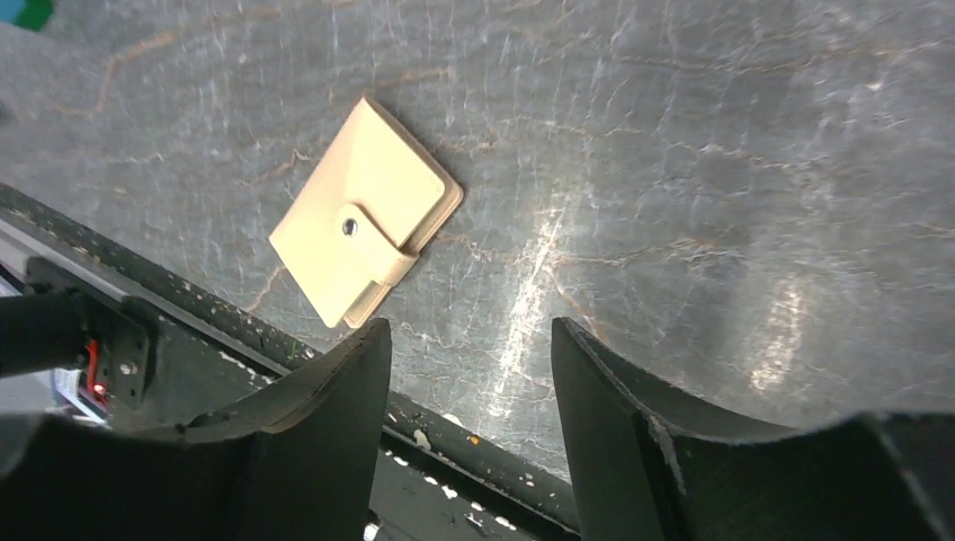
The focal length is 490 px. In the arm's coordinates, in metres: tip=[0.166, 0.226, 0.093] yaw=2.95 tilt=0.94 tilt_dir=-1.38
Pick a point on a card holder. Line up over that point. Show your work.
Card holder: at (376, 202)
Going straight down, the gripper lands at: (558, 303)
Offset right in the picture ≈ -0.089 m
Offset up in the picture ≈ 0.050 m
Picture right, in the arm's axes = (cos(yaw), sin(yaw)) = (cos(2.95), sin(2.95)) = (-0.982, 0.190)
Picture up, in the arm's axes = (-sin(yaw), cos(yaw)) = (-0.190, -0.982)
Move = offset right × picture right + offset up × picture up = -0.089 × (-0.982, 0.190) + 0.050 × (-0.190, -0.982) = (0.078, -0.066) m
Target = tip + move = (0.166, 0.226) + (0.078, -0.066) = (0.244, 0.160) m
Distance to move = √(0.078² + (-0.066)²) = 0.102 m
Lined up to begin with (within 0.02 m)? 0.102 ≥ 0.02, so no
